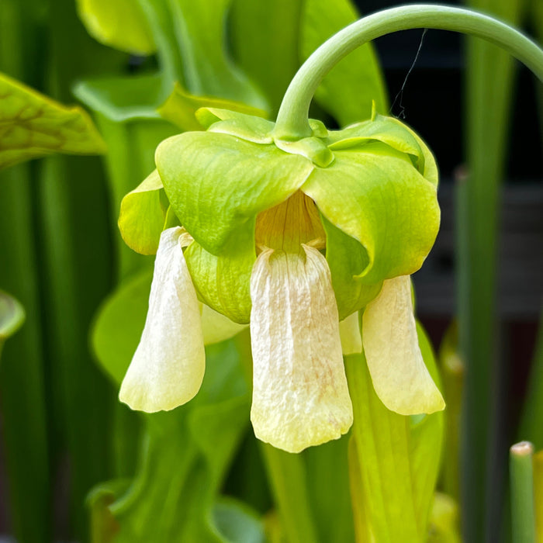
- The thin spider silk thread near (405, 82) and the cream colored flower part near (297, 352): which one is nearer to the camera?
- The nearer one is the cream colored flower part.
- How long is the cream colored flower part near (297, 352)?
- That's around 3.1cm.
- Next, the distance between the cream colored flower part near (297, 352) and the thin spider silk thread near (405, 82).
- roughly 6.6cm
